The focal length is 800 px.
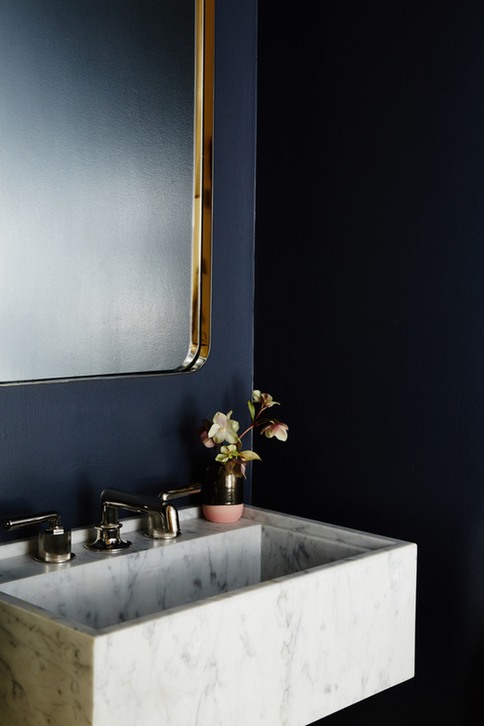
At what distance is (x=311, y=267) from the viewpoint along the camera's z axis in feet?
5.62

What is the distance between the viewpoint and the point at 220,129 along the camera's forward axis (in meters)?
1.72

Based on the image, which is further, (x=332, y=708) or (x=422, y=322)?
(x=422, y=322)

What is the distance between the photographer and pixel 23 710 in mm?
1090

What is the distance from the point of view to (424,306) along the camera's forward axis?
1511 mm

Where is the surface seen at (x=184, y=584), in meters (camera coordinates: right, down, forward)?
(-0.11, 0.41, 1.47)

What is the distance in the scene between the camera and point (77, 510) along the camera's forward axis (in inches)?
58.2

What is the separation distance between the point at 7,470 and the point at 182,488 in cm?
32

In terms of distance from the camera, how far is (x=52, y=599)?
1.27m

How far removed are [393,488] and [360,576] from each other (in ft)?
0.99

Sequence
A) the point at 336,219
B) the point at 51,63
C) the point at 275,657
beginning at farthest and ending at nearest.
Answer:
the point at 336,219 > the point at 51,63 > the point at 275,657

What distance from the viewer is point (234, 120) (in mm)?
1757

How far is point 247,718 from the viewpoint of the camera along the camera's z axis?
1.14 meters

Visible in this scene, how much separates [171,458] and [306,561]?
0.35m

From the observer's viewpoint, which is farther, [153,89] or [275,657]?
[153,89]

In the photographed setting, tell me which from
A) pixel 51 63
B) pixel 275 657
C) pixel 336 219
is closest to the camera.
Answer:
pixel 275 657

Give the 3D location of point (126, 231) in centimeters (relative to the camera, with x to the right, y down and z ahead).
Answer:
(-22, -25, 153)

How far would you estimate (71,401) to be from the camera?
1.46 m

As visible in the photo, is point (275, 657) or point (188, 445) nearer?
point (275, 657)

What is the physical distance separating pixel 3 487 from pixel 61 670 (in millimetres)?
439

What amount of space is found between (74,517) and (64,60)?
828 millimetres

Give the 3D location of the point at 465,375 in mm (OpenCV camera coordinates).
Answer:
(408, 23, 1450)

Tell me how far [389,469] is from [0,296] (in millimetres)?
805
